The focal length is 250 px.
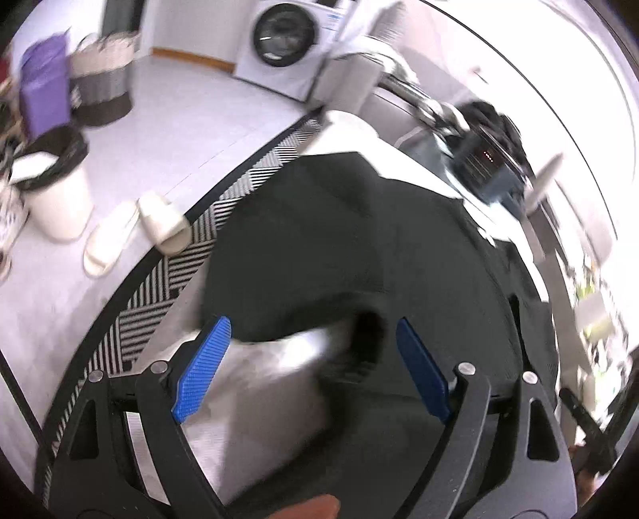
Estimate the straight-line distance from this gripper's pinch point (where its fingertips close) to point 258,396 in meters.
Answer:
0.073

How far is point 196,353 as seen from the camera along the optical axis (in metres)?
0.079

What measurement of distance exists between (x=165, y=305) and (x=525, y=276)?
951 mm

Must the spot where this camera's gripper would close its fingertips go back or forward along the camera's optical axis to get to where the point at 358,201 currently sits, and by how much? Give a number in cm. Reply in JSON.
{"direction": "forward", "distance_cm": 13.1}

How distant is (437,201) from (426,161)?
0.851 meters

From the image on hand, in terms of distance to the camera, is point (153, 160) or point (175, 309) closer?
point (175, 309)

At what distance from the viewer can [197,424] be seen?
0.119 meters

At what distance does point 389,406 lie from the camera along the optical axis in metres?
0.140

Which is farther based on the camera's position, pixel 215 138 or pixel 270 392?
pixel 215 138

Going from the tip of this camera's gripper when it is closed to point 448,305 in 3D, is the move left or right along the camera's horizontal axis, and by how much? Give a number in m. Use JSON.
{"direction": "right", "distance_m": 0.153}

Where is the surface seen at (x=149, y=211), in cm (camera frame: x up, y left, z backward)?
(14.3, 55.0, -67.8)

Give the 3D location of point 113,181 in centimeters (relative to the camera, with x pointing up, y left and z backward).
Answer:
(31.8, 87.7, -76.8)

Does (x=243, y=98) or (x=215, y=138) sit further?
(x=243, y=98)

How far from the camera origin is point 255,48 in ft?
4.798

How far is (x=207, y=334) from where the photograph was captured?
0.093 m

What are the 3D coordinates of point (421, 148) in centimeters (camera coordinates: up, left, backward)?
(59.4, -59.6, -119.8)

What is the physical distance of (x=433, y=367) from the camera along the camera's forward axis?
7.2cm

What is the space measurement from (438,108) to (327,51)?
803mm

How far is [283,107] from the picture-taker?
1.627m

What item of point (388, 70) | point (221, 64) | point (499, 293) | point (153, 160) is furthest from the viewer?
point (221, 64)

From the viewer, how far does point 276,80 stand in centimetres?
165.9

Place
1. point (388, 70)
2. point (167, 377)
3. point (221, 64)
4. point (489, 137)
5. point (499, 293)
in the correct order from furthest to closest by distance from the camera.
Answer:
1. point (221, 64)
2. point (388, 70)
3. point (489, 137)
4. point (499, 293)
5. point (167, 377)

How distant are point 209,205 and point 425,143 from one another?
116.6 cm

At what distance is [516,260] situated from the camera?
39.3 centimetres

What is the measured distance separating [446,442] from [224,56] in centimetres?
270.7

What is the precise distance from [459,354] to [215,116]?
5.392ft

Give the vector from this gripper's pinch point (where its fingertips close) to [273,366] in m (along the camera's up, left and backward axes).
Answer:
(-0.043, 0.029, -0.026)
